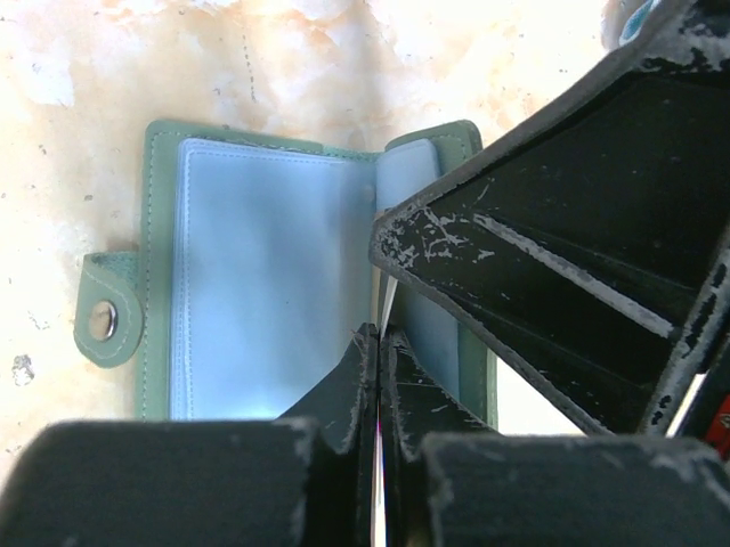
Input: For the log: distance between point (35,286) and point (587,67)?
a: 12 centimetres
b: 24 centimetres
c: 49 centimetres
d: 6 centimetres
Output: b
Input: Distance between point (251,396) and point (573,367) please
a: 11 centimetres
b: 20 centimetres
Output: a
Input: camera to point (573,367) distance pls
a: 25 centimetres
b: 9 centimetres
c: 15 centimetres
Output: b
